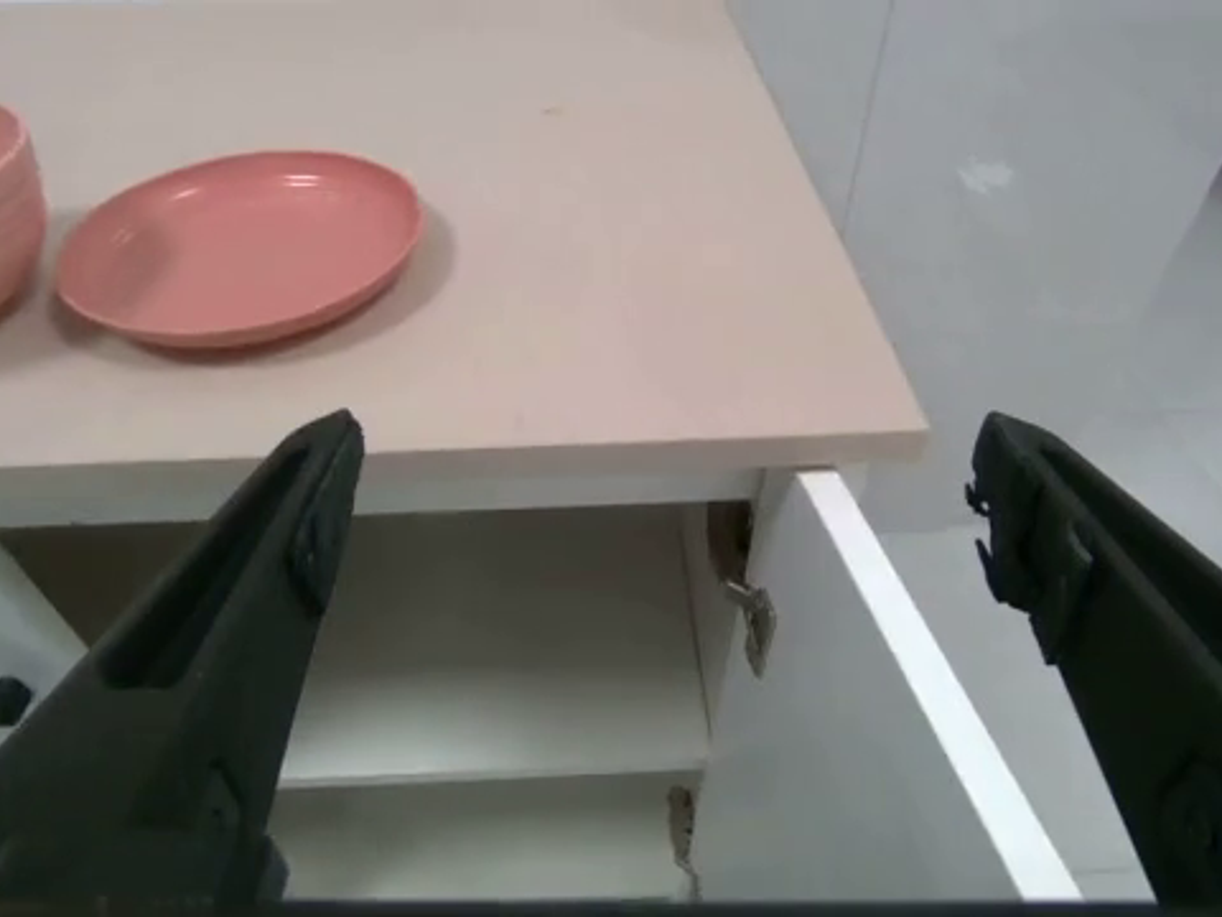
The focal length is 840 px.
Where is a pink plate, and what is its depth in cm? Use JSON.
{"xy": [240, 250], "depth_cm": 41.7}
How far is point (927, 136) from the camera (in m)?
0.856
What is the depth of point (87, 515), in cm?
33.3
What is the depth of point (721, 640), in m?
0.550
